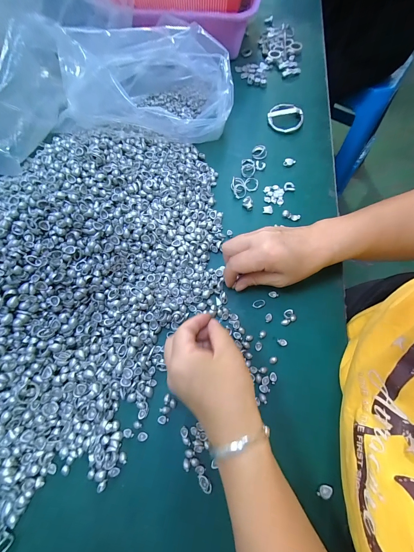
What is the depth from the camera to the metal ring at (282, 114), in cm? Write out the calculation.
Edges: (267, 119), (303, 119)
Physical size across the line of sight ≈ 6.3 cm
Apparent size = 303 - 267 = 36 px
Focal length ≈ 240 px
Distance = focal length * physical size / apparent size = 240 * 6.3 / 36 = 42.0 cm
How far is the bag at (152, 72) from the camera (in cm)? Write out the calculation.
Edges: (63, 84), (233, 84)
Physical size across the line of sight ≈ 25.6 cm
Apparent size = 233 - 63 = 170 px
Distance = focal length * physical size / apparent size = 240 * 25.6 / 170 = 36.1 cm
